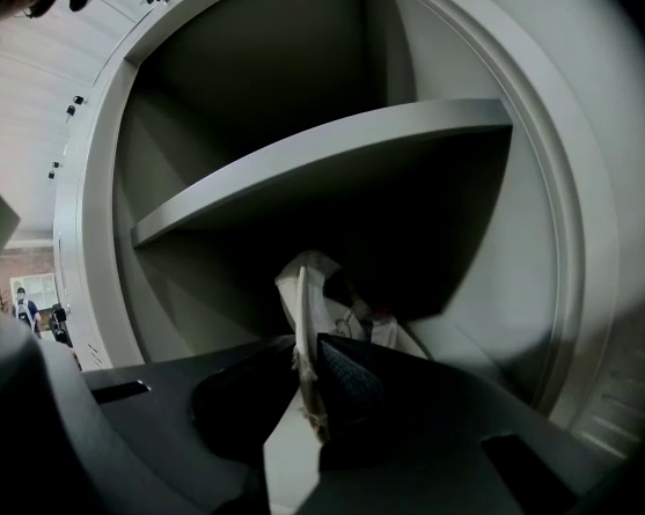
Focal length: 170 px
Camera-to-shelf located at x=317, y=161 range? 8.2 cm
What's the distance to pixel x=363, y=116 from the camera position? 7.4 cm
